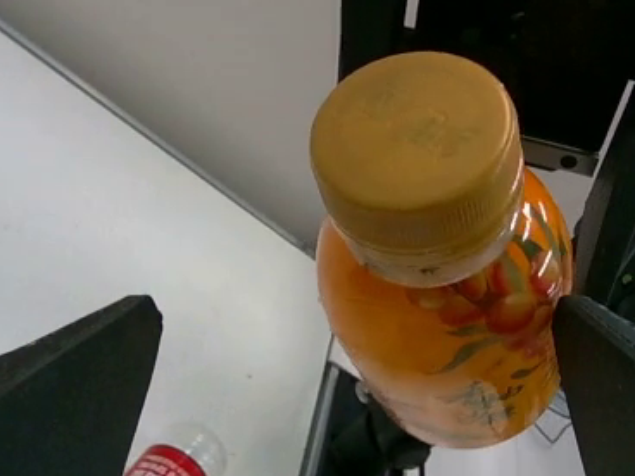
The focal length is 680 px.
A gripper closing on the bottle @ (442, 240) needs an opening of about 2.4in.
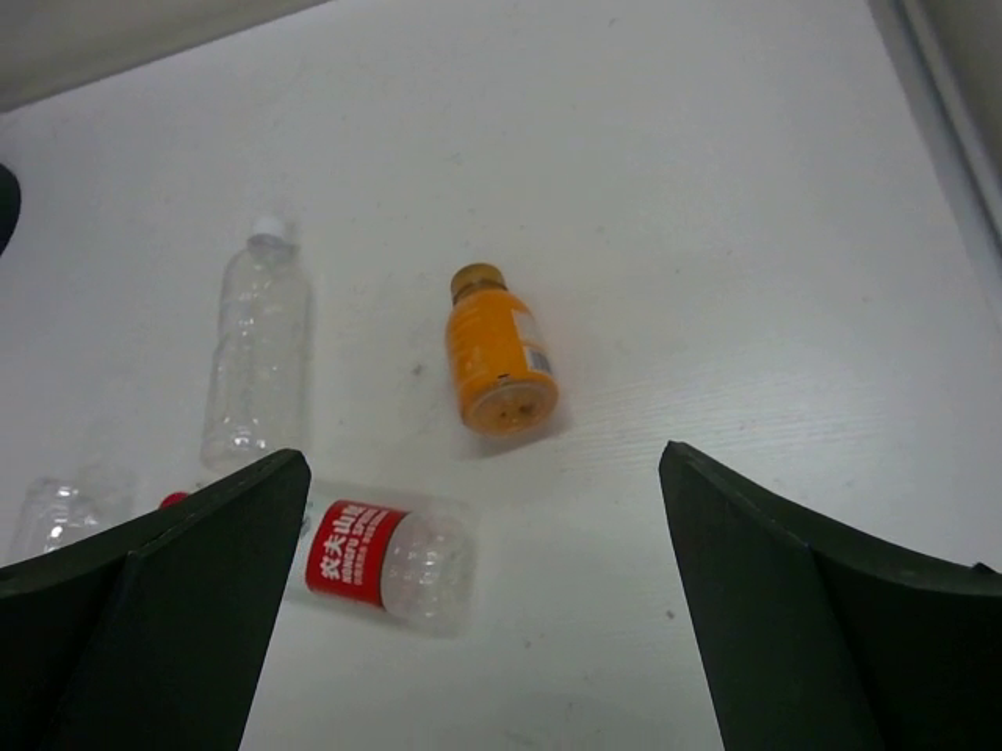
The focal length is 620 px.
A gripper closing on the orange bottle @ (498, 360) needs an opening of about 2.3in.
